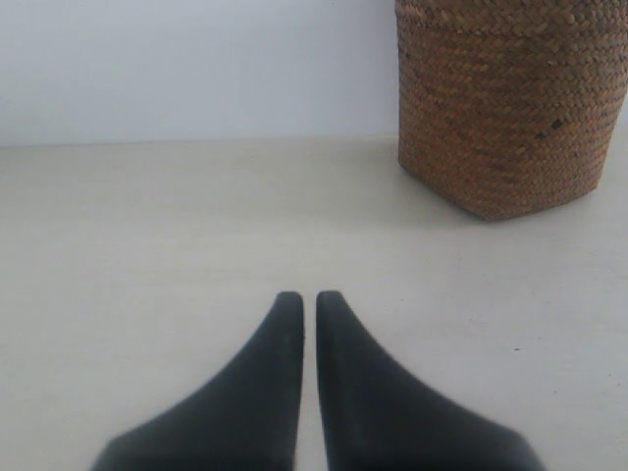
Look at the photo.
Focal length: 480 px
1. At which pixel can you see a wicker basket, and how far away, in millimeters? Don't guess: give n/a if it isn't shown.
(506,102), 415 mm
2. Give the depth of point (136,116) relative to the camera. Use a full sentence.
The camera depth at point (136,116) is 668 mm.
